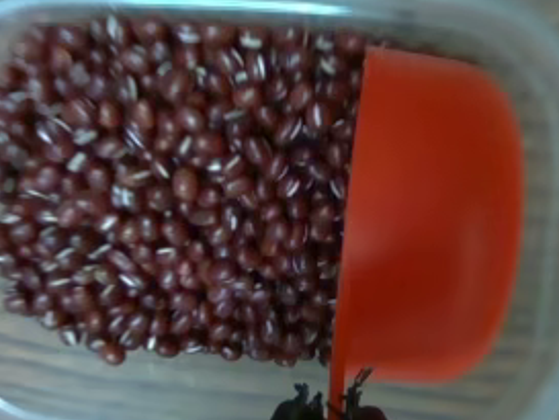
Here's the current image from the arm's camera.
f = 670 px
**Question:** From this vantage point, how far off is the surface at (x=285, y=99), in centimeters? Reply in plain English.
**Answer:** The surface at (x=285, y=99) appears at a camera distance of 16.1 cm.

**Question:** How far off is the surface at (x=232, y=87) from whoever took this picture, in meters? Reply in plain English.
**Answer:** The camera sees the surface at (x=232, y=87) at a depth of 0.160 m.

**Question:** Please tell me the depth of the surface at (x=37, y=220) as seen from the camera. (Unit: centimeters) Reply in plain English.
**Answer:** The surface at (x=37, y=220) has a depth from the camera of 17.9 cm.

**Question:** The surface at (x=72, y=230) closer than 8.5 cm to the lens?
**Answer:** no

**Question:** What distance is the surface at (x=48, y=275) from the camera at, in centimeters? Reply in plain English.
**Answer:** The camera sees the surface at (x=48, y=275) at a depth of 18.3 cm.

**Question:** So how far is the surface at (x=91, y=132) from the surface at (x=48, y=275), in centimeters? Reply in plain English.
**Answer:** Measured in 3D, the distance from the surface at (x=91, y=132) to the surface at (x=48, y=275) is 4.2 cm.

